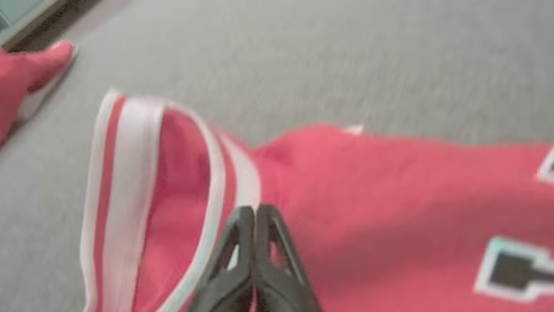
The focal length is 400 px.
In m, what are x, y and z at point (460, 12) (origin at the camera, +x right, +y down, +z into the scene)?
(0.087, -0.068, 0.201)

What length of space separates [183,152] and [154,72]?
186 millimetres

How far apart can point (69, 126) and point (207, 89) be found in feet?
0.421

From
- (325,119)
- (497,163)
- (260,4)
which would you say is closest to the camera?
(497,163)

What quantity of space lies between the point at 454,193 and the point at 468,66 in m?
0.097

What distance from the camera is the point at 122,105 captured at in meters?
0.143

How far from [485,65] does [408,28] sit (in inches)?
2.04

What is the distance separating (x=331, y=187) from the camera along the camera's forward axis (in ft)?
0.346

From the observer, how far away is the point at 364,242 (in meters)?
0.095

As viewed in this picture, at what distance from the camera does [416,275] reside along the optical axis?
0.299ft

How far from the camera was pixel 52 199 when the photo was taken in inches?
9.35

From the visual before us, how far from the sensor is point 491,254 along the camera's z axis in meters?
0.088

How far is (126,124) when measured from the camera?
138 millimetres

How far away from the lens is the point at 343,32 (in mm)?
231

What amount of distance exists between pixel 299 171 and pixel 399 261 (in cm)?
3.8

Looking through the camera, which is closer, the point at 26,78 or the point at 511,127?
the point at 511,127

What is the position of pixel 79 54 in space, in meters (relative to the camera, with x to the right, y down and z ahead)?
(-0.217, -0.112, 0.436)

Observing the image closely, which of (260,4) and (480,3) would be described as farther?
(260,4)

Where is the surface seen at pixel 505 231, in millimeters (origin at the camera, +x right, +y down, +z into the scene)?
(49, 16, 88)

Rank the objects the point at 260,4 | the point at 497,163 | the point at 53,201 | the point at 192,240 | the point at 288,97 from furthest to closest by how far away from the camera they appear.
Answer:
the point at 260,4 → the point at 53,201 → the point at 288,97 → the point at 192,240 → the point at 497,163

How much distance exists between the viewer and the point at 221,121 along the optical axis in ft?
0.709

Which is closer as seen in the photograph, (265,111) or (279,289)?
(279,289)

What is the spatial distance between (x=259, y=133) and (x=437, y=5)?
4.42 inches
